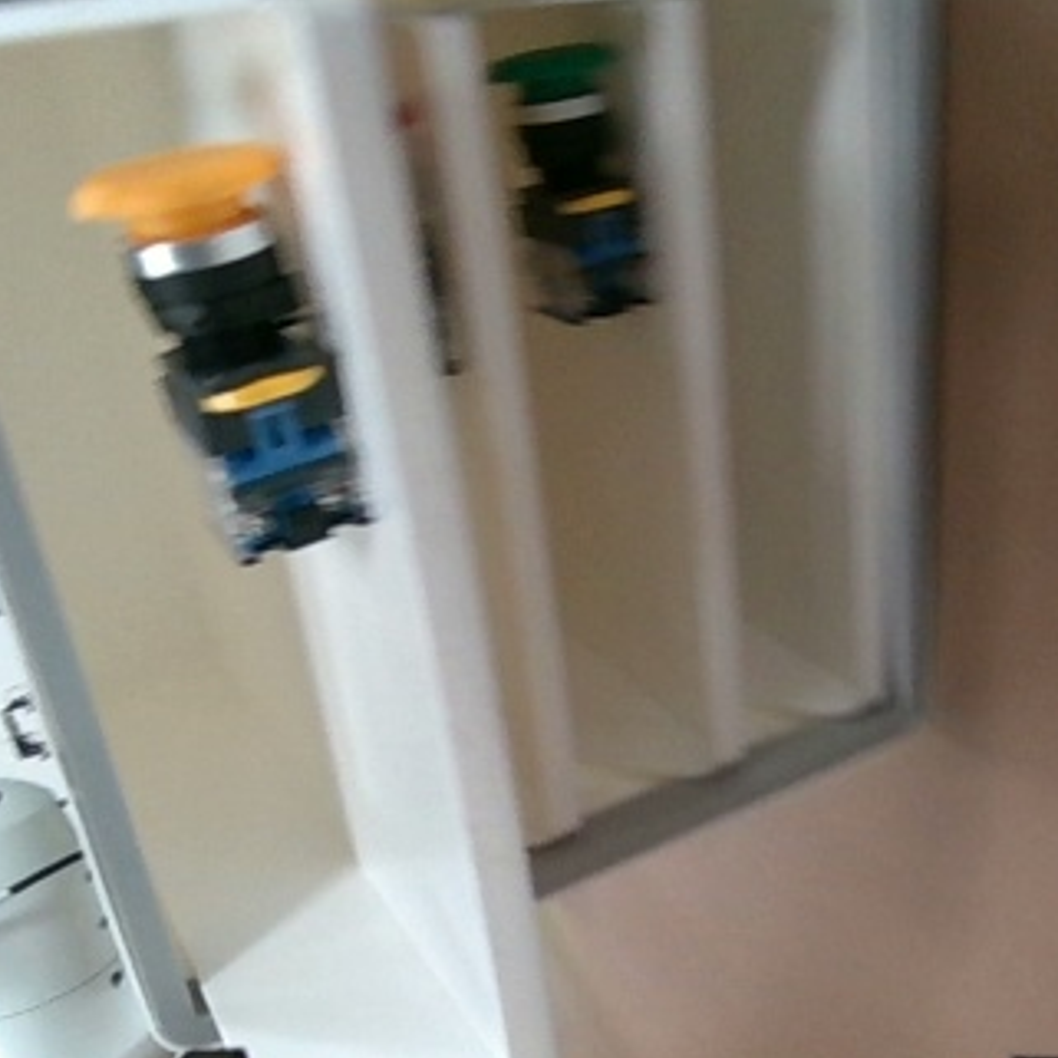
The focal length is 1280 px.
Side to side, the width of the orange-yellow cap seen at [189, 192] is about 18 millimetres.
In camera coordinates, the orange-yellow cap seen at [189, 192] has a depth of 252 millimetres.
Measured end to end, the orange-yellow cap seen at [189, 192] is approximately 38 millimetres.
